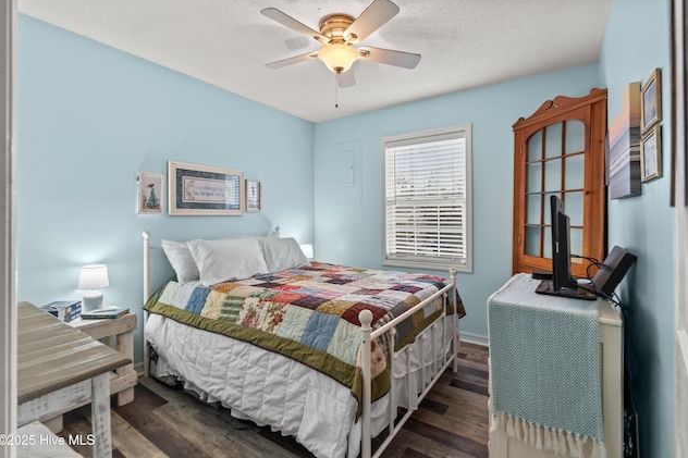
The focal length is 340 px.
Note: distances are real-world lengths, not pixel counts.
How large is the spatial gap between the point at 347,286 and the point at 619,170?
1.73m

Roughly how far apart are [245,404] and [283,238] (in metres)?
1.83

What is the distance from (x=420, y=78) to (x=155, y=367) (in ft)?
11.1

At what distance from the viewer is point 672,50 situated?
2.49ft

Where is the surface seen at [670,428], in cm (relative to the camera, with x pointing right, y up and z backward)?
(96, -59, -99)

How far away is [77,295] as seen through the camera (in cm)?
239

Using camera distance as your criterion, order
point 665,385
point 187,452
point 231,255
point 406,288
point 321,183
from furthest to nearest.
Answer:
point 321,183, point 231,255, point 406,288, point 187,452, point 665,385

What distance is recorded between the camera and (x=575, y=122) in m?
2.54

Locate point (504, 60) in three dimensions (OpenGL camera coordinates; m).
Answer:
(1.32, 1.39, -2.76)

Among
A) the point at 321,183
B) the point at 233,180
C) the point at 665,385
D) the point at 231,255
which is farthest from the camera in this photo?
the point at 321,183

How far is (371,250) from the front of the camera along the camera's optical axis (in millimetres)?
4129

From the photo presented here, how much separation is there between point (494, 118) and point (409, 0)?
168 cm

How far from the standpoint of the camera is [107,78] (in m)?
2.55

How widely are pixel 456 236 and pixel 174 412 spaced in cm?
292

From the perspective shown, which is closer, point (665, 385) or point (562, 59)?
point (665, 385)

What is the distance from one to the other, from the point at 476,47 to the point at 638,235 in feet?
5.98

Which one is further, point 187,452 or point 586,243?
point 586,243

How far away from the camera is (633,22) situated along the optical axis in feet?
5.05

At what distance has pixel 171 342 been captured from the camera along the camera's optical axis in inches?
97.7

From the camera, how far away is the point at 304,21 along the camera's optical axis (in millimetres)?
2225

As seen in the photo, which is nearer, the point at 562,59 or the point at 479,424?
the point at 479,424

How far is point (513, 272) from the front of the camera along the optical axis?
297 cm

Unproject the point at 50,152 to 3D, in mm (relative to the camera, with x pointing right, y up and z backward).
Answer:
(-1977, 514, -2260)
